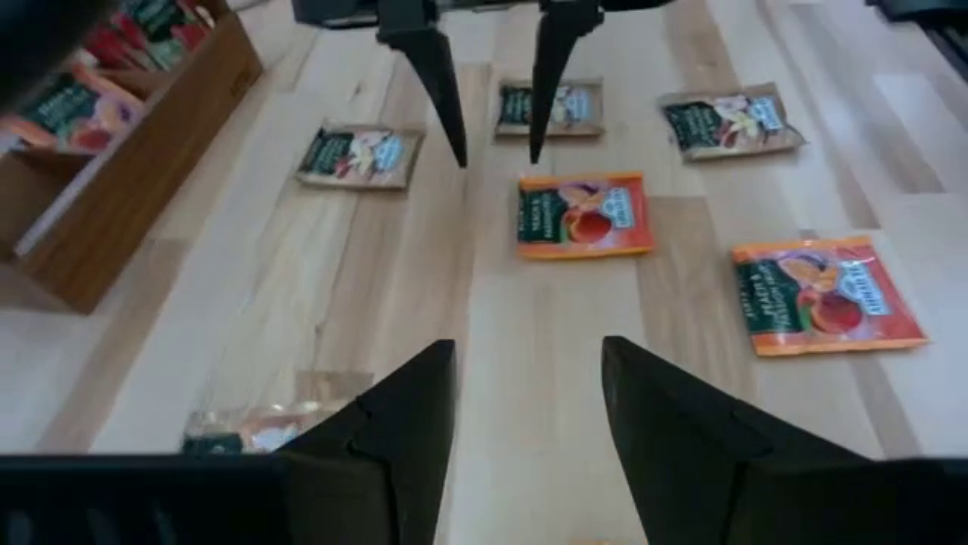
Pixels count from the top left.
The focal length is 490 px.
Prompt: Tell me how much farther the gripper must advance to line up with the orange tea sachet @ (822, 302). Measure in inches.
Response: Roughly 4.8 in ahead of the tips.

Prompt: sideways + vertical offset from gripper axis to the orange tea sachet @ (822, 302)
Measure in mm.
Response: Move 152 mm right and 37 mm down.

